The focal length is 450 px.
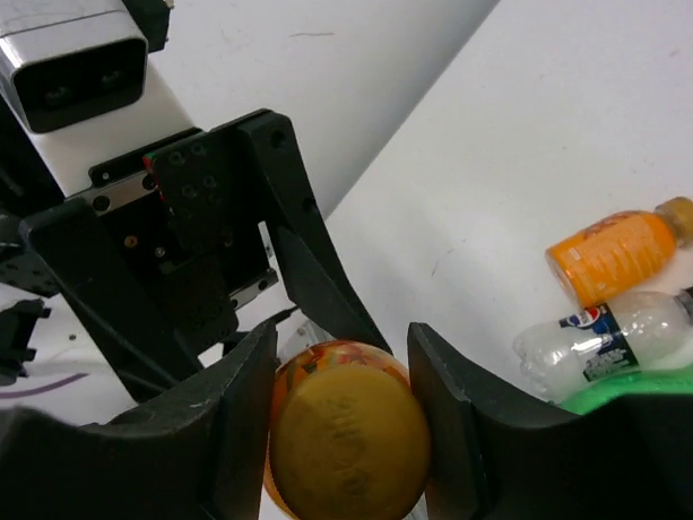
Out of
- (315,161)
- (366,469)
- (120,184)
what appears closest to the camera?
(366,469)

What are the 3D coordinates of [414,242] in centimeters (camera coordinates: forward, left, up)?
(60.4, -9.2, 2.4)

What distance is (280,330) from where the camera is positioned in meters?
0.712

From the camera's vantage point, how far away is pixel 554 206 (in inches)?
18.78

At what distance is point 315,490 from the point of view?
0.100m

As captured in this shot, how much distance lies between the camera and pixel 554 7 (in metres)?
0.584

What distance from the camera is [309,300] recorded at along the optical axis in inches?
8.70

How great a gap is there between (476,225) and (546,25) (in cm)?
29.1

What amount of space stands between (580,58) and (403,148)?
0.264 m

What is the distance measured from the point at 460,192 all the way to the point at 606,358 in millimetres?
291

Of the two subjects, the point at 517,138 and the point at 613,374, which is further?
the point at 517,138

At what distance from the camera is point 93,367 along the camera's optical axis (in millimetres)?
469

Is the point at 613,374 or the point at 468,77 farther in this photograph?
the point at 468,77

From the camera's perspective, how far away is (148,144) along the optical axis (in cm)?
18.0

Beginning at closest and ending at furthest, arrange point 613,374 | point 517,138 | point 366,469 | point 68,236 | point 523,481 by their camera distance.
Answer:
1. point 523,481
2. point 366,469
3. point 68,236
4. point 613,374
5. point 517,138

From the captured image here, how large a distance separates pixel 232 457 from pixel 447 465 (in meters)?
0.044

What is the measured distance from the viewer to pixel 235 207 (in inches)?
7.93

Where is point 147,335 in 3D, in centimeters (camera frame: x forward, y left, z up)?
(16.0, 7.2, -2.7)

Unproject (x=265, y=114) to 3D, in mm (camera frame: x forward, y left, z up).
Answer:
(199, 36, 65)

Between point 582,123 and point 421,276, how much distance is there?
0.831 ft

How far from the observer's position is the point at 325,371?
0.360 feet

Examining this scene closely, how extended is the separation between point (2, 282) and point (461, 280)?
0.433m
